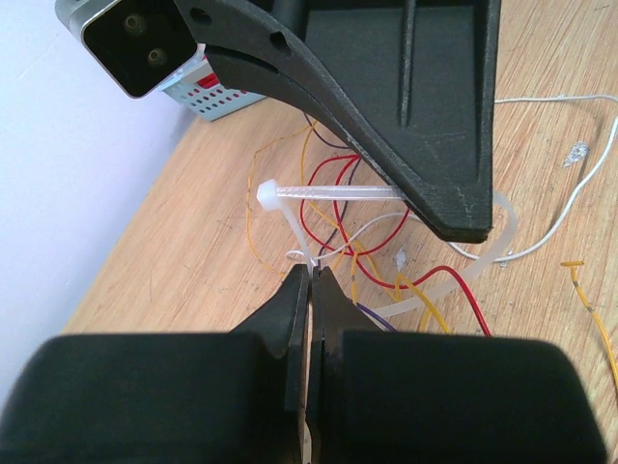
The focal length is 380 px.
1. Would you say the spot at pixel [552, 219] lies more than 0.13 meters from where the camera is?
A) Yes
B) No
A
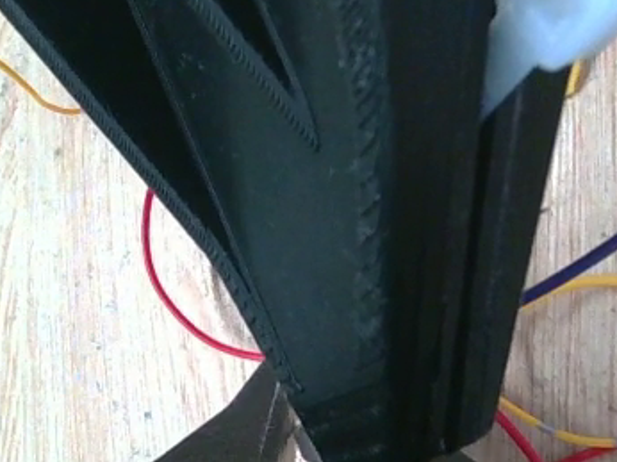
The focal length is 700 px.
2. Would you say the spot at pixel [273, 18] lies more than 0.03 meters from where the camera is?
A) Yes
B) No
A
